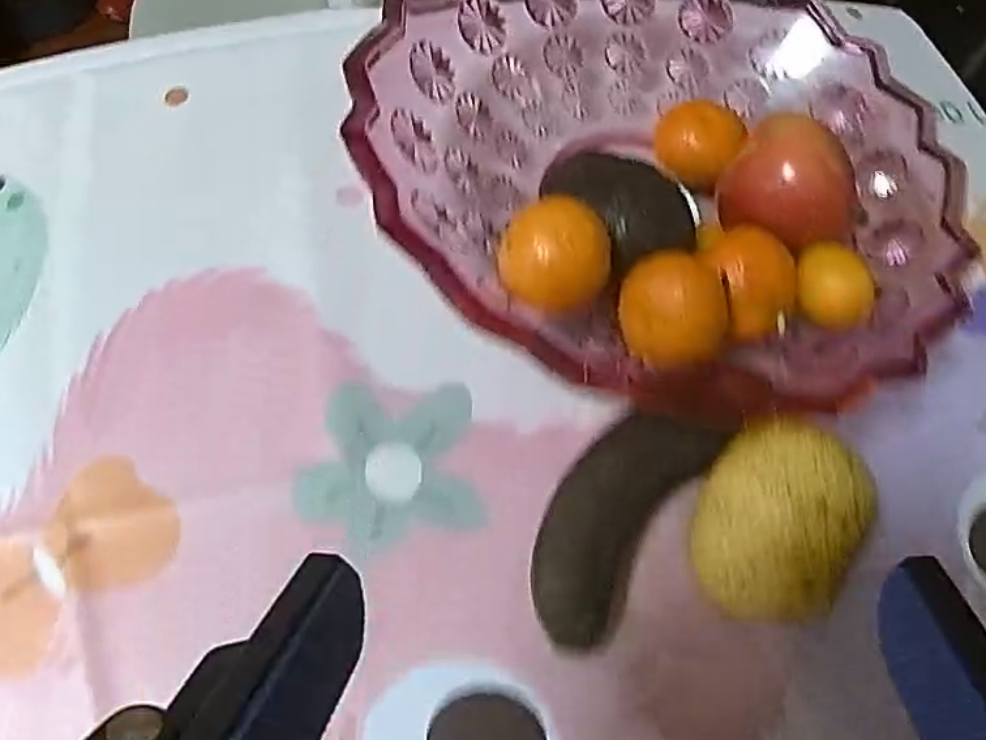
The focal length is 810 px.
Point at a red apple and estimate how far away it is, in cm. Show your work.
Position in the image: (793, 176)
Edge pixels: (733, 159), (853, 204)
Size in the image = √((853 - 733)² + (204 - 159)²) = 128 px
True size ≈ 5.3 cm
Depth = focal length · true size / size in the image = 810 · 5.3 / 128 = 33.5 cm
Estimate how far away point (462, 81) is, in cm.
34.2
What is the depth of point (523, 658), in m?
0.27
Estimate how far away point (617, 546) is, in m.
0.27
